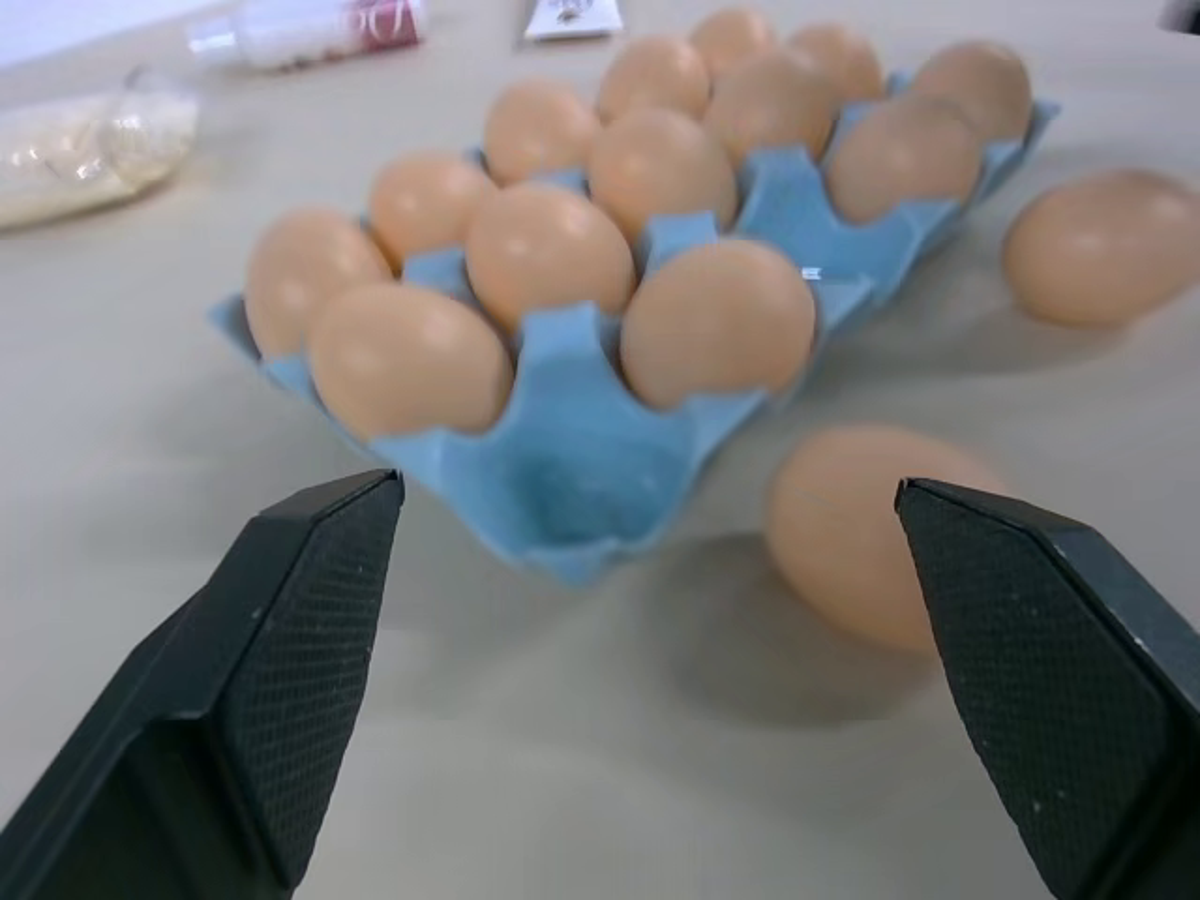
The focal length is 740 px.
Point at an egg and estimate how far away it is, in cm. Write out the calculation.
Location: (722, 323)
Endpoints: (622, 337), (814, 304)
Size in the image = sqrt((814 - 622)^2 + (337 - 304)^2) = 195 px
Physical size: about 4.1 cm
Distance from the camera = focal length * physical size / size in the image = 740 * 4.1 / 195 = 15.6 cm
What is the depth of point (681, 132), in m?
0.193
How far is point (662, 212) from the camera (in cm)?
19.0
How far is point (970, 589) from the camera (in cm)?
8.5
